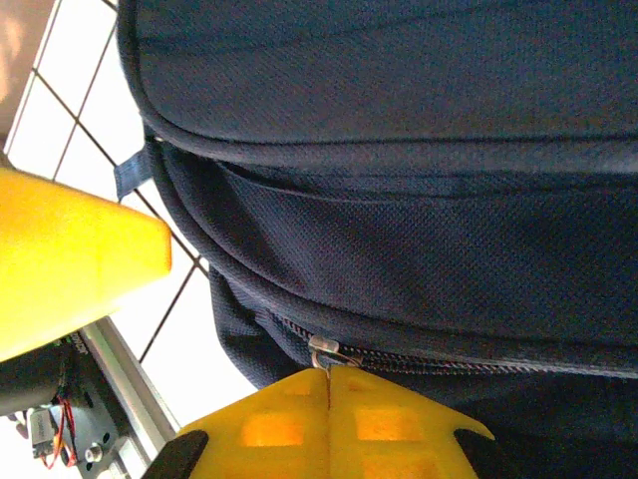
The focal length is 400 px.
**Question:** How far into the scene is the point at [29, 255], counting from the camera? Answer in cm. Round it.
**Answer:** 10 cm.

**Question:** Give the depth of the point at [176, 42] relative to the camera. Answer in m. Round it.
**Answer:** 0.11 m.

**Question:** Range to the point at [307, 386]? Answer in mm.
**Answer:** 79 mm.

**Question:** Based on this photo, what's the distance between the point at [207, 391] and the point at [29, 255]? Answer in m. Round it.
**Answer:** 0.18 m.

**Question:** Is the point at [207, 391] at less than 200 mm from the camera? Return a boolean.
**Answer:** False

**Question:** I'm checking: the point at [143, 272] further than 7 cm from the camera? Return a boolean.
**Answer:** True

